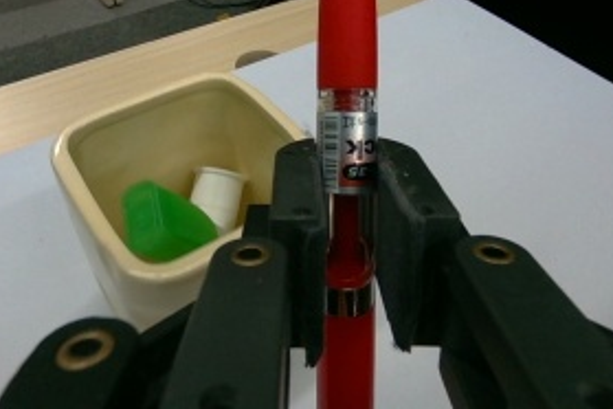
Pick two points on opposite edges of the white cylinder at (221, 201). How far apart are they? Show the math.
Physical size ~ 2.1 cm
Edges: (193, 195), (238, 205)
Apparent size = sqrt((238 - 193)**2 + (205 - 195)**2) = 46 px
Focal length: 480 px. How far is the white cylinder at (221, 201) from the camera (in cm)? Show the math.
Distance from the camera = focal length * physical size / apparent size = 480 * 2.1 / 46 = 21.9 cm
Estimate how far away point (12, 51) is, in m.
1.480
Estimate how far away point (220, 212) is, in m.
0.214
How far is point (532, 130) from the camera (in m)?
0.381
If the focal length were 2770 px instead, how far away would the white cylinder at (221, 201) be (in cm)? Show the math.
Distance from the camera = focal length * physical size / apparent size = 2770 * 2.1 / 46 = 126.5 cm
